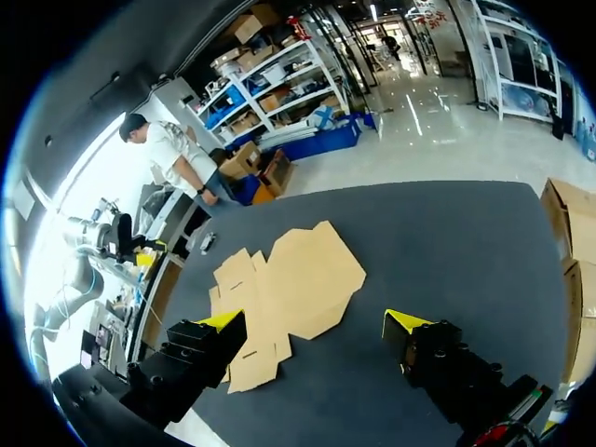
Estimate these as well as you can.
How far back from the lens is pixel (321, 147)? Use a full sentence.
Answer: Pixel (321, 147) appears at a camera distance of 223.5 centimeters.
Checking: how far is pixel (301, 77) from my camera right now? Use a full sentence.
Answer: The range from the camera to pixel (301, 77) is 202.6 centimeters.
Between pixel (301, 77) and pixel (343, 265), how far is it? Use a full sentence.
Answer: In the real scene, pixel (343, 265) and pixel (301, 77) are separated by 282.0 centimeters, point to point.
